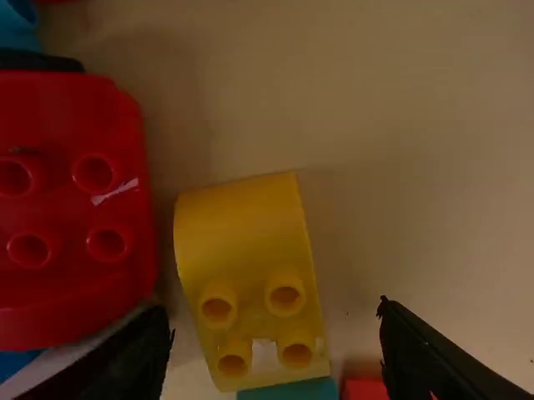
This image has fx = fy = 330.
If you stood behind the lens, would the red studded brick at <68, 192> be on your right compared to the yellow curved brick at <251, 251>?
no

If the arm slides the yellow curved brick at <251, 251> to the left in the image, does that move it toward or away from the red studded brick at <68, 192>?
toward

